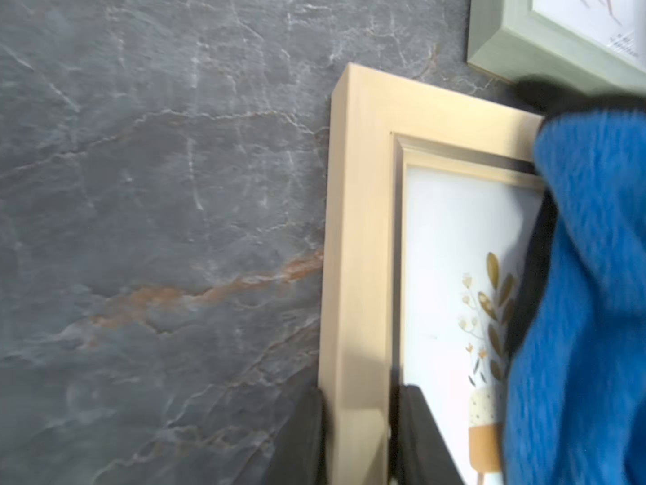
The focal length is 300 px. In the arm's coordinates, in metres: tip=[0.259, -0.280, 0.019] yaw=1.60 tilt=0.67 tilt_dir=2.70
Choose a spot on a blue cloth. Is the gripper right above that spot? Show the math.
Blue cloth: pixel (643, 295)
Spot straight below the gripper: (349, 404)
Offset right in the image ≈ 0.075 m
Offset up in the image ≈ 0.033 m
Image right, in the arm's axes = (cos(yaw), sin(yaw)) = (cos(1.60), sin(1.60)) = (-0.029, 1.000)
Image up, in the arm's axes = (-sin(yaw), cos(yaw)) = (-1.000, -0.029)
Move = offset right · image right + offset up · image up = 0.075 · (-0.029, 1.000) + 0.033 · (-1.000, -0.029) = (-0.035, 0.074) m
Target = tip + move = (0.259, -0.280) + (-0.035, 0.074) = (0.224, -0.206) m
Distance to move = √((-0.035)² + 0.074²) = 0.082 m
Lined up (within 0.02 m)? 0.082 ≥ 0.02, so no
